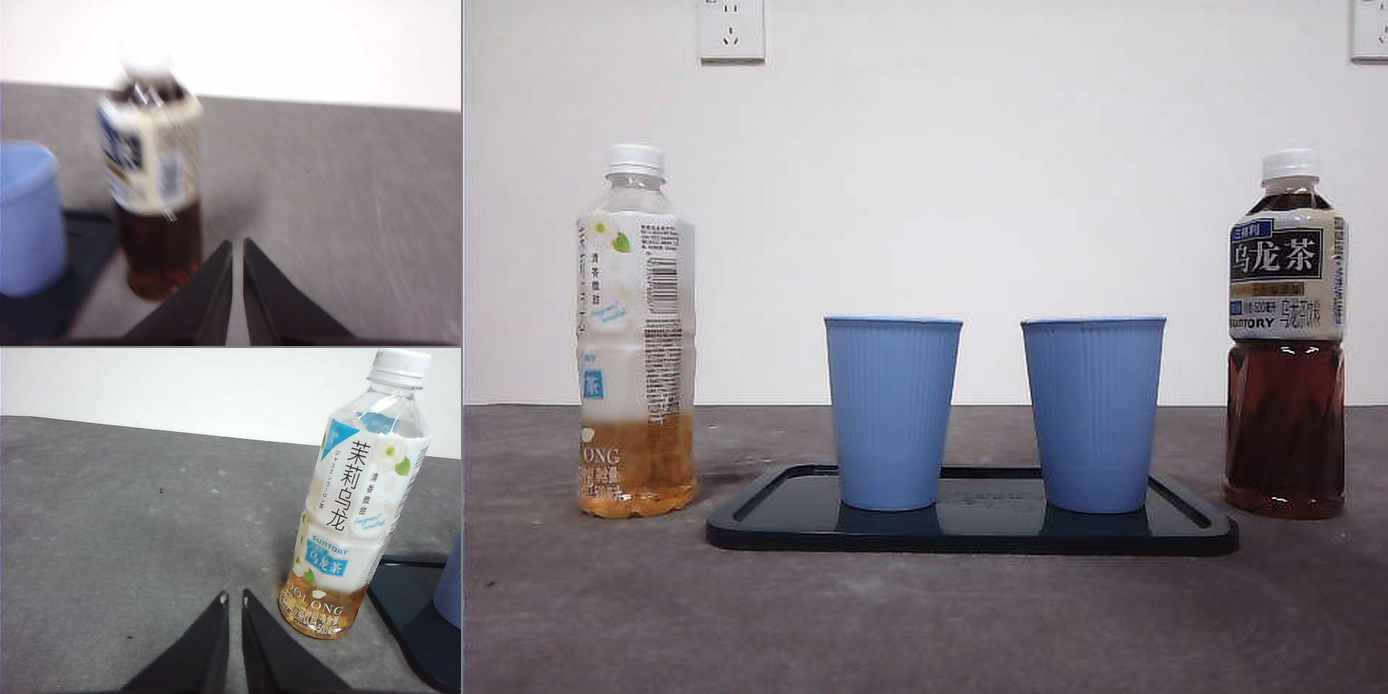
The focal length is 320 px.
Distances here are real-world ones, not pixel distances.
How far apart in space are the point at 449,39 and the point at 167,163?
641mm

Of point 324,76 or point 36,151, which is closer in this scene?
point 36,151

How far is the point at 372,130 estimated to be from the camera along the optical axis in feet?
1.909

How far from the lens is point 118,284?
284 mm

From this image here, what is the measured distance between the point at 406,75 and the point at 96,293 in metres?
0.657

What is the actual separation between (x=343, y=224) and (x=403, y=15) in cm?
44.8

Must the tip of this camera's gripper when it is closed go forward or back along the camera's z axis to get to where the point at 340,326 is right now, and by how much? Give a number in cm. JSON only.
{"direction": "back", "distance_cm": 5.3}

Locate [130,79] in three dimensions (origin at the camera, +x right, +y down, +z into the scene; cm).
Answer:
(-6.0, -5.2, 18.5)

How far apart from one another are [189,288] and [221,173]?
1.182 feet

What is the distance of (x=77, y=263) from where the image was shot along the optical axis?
29.6 centimetres

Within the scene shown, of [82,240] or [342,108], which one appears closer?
[82,240]

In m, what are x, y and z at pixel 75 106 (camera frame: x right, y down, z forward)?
(-0.297, -0.122, 0.605)

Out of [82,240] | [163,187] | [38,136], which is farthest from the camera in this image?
[38,136]

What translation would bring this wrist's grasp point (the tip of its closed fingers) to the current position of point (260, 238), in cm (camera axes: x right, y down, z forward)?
(2.5, 4.1, 21.8)

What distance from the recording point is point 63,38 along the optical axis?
0.666m

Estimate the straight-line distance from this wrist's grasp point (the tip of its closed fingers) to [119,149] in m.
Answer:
0.108

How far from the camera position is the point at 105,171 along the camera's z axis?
43.3cm

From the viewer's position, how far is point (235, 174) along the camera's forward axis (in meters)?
0.444

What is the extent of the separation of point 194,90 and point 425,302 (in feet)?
1.889

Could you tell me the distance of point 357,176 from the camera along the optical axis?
0.452 m

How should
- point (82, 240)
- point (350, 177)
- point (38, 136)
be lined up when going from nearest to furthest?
point (82, 240)
point (350, 177)
point (38, 136)

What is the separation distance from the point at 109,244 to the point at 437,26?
656mm

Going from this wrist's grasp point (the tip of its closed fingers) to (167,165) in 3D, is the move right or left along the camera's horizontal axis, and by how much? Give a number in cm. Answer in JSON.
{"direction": "left", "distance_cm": 4.3}

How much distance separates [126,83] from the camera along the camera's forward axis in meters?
0.187

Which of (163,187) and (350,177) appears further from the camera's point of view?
(350,177)

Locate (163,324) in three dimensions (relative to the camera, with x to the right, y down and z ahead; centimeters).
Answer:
(-1.6, 3.3, 7.0)

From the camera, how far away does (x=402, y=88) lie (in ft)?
2.171
